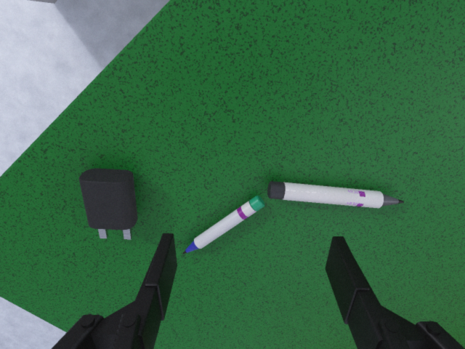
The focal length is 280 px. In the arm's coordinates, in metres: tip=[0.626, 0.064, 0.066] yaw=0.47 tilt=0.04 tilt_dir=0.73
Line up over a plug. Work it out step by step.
Plug: at (109, 200)
Spot straight below the gripper: (241, 165)
Error right in the image ≈ -0.109 m
Error up in the image ≈ -0.020 m
Image right, in the arm's axes = (cos(yaw), sin(yaw)) = (cos(0.47), sin(0.47)) = (0.892, 0.453)
Image up, in the arm's axes = (-sin(yaw), cos(yaw)) = (-0.453, 0.892)
Move = error right × image right + error up × image up = -0.109 × (0.892, 0.453) + (-0.020) × (-0.453, 0.892) = (-0.088, -0.067) m
Target = tip + move = (0.626, 0.064) + (-0.088, -0.067) = (0.538, -0.003) m
Length of the move = √((-0.088)² + (-0.067)²) = 0.111 m
Lined up to begin with (within 0.02 m)? 0.111 ≥ 0.02, so no
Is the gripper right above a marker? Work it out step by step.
Marker: at (226, 223)
Spot straight below the gripper: (241, 165)
Error right in the image ≈ -0.013 m
Error up in the image ≈ -0.054 m
Image right, in the arm's axes = (cos(yaw), sin(yaw)) = (cos(0.47), sin(0.47)) = (0.892, 0.453)
Image up, in the arm's axes = (-sin(yaw), cos(yaw)) = (-0.453, 0.892)
Move = error right × image right + error up × image up = -0.013 × (0.892, 0.453) + (-0.054) × (-0.453, 0.892) = (0.013, -0.054) m
Target = tip + move = (0.626, 0.064) + (0.013, -0.054) = (0.639, 0.010) m
Length of the move = √(0.013² + (-0.054)²) = 0.056 m
Lined up (within 0.02 m)? 0.056 ≥ 0.02, so no
